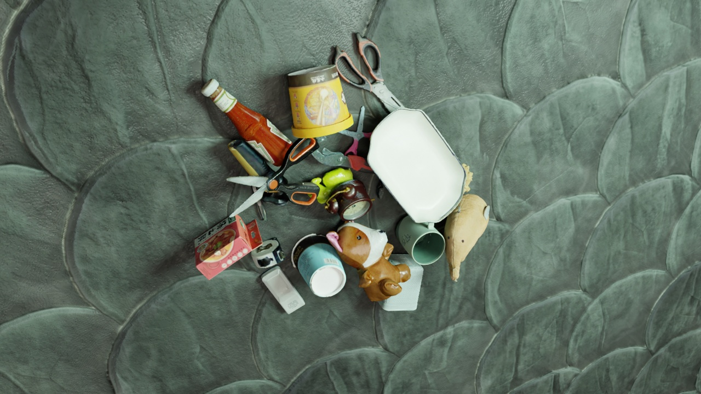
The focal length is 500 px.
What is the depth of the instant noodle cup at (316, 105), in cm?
94.5
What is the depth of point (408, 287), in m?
1.15
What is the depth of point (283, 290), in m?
1.14
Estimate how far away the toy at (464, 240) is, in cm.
114.3
